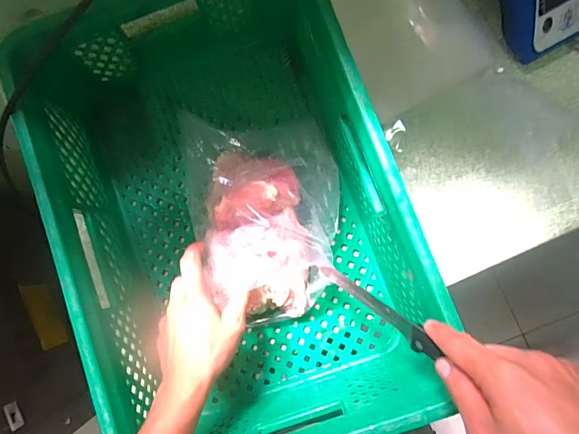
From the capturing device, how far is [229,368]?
51.1cm

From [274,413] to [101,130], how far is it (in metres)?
0.45

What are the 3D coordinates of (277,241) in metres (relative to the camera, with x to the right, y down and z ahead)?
(-0.016, 0.030, 0.474)

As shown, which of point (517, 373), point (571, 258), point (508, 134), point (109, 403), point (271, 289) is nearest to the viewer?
point (517, 373)

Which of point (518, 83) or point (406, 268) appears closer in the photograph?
point (406, 268)

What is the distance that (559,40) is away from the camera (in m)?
0.53

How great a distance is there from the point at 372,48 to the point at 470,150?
19.6cm

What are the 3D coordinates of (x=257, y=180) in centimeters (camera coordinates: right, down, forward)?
(-4.0, -4.5, 46.3)

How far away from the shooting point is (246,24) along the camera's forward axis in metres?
0.51

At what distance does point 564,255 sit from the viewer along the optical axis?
4.155 ft

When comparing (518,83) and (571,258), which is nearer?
(518,83)

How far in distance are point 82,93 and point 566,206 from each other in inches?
27.30

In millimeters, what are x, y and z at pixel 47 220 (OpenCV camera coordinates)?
(-251, 4, 377)

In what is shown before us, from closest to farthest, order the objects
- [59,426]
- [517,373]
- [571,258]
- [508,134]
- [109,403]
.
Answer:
1. [517,373]
2. [109,403]
3. [508,134]
4. [59,426]
5. [571,258]

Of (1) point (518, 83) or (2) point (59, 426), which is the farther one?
(2) point (59, 426)

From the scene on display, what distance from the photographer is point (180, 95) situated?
0.55 m

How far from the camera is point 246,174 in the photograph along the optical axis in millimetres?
469

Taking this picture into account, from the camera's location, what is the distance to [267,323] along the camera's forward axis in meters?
0.52

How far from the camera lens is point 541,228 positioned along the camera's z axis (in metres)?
0.54

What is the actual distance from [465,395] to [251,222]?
269 millimetres

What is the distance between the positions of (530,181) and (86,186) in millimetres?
583

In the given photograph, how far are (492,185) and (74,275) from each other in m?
0.53

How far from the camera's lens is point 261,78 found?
557 millimetres
